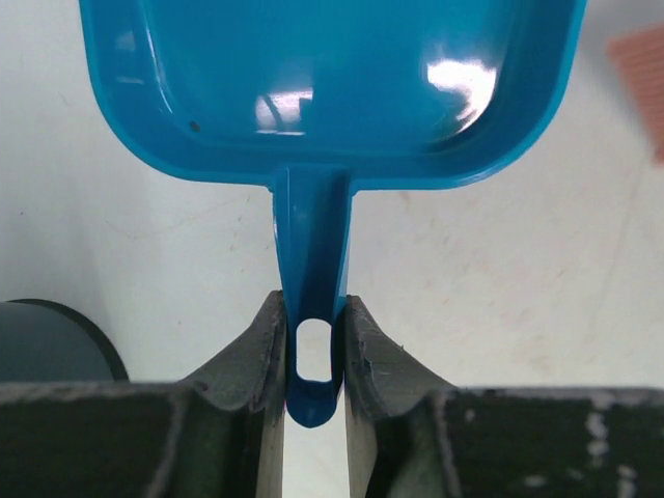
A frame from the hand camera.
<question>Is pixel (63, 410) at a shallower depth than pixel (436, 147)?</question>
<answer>yes</answer>
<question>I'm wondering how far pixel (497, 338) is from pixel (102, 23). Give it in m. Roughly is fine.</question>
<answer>0.33</answer>
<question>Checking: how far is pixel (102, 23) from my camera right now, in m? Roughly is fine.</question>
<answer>0.11</answer>
